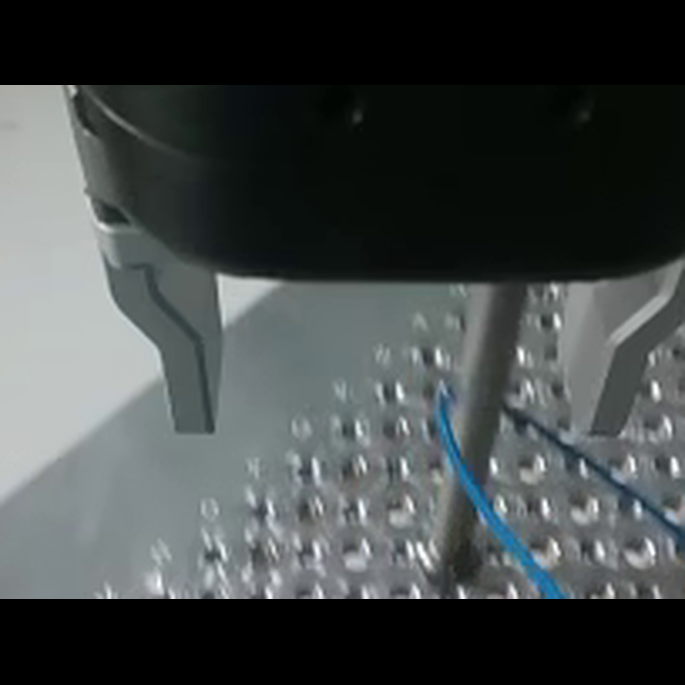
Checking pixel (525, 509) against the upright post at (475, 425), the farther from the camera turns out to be pixel (525, 509).
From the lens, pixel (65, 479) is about 32cm away.
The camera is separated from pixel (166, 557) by 31cm.
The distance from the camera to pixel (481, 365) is 22cm.
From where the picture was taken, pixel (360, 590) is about 30cm away.
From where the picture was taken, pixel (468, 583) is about 30cm away.
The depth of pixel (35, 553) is 31cm.
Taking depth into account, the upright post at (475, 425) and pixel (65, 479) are 15cm apart.
